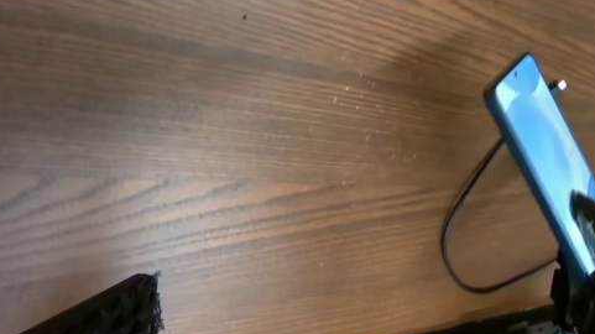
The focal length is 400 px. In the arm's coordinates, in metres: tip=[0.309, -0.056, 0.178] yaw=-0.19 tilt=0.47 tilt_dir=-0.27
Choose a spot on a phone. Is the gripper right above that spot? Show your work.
Phone: at (520, 99)
Going straight down, the gripper lands at: (214, 78)
Offset right in the picture ≈ 0.158 m
Offset up in the picture ≈ -0.007 m
Picture right, in the arm's axes = (cos(yaw), sin(yaw)) = (cos(-0.19), sin(-0.19)) = (0.982, -0.189)
Picture up, in the arm's axes = (-sin(yaw), cos(yaw)) = (0.189, 0.982)
Move = offset right × picture right + offset up × picture up = 0.158 × (0.982, -0.189) + (-0.007) × (0.189, 0.982) = (0.154, -0.037) m
Goal = tip + move = (0.309, -0.056) + (0.154, -0.037) = (0.463, -0.093) m
Length of the move = √(0.154² + (-0.037)²) = 0.158 m
Lined up (within 0.02 m)? 0.158 ≥ 0.02, so no
